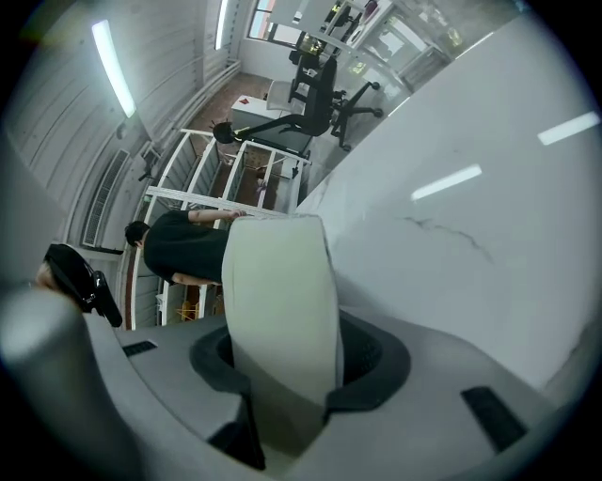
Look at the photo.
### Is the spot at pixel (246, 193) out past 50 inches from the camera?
Yes.

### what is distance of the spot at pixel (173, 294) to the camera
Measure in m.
1.275 metres.

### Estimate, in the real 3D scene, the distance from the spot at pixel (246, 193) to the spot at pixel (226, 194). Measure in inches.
29.0 inches.

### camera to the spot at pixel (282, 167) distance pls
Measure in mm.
2436 millimetres.

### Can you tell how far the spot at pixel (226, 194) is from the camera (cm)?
151.1 centimetres.

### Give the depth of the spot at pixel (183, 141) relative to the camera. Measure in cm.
135.2 centimetres.

